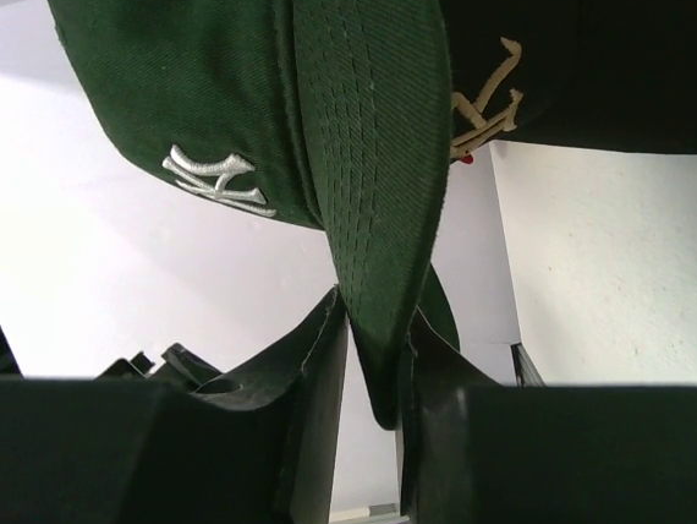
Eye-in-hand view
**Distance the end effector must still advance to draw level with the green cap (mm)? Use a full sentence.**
Along the tool axis, the green cap sits beyond the tool tip by 8 mm.

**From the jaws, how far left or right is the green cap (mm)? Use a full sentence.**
The lateral offset of the green cap from the gripper fingertips is 9 mm left.

